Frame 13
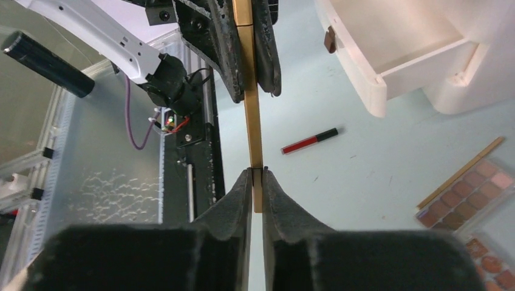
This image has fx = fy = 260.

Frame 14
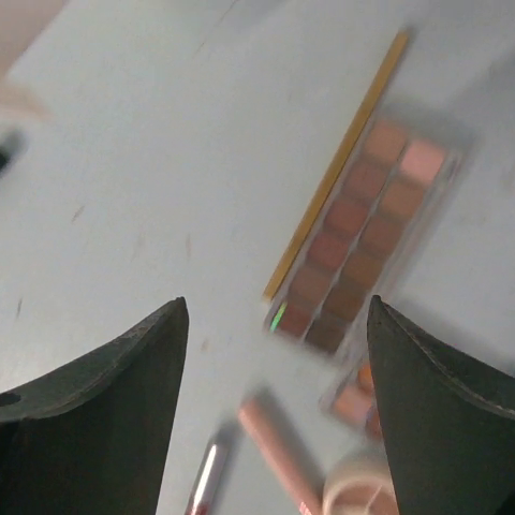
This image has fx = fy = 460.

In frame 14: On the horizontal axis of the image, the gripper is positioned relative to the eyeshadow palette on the left.
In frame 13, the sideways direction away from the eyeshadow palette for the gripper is left.
